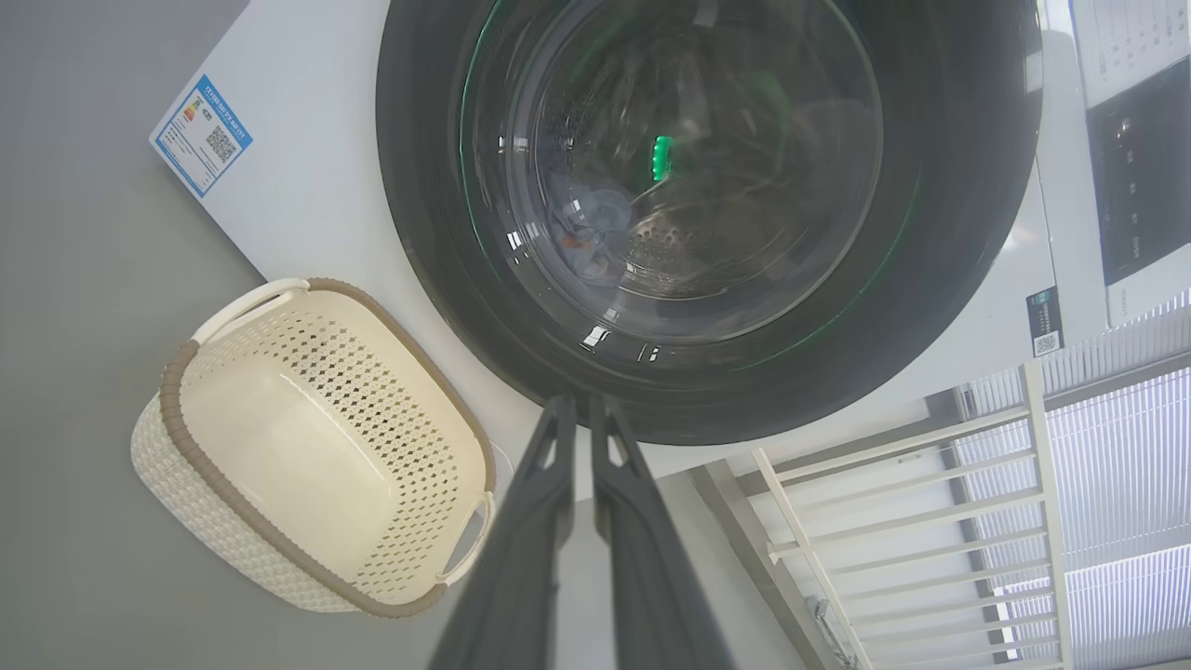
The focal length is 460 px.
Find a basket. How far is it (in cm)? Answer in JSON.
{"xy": [312, 457], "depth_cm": 50.5}
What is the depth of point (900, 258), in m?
0.36
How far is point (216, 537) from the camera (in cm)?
36.5
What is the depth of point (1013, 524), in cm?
127.0
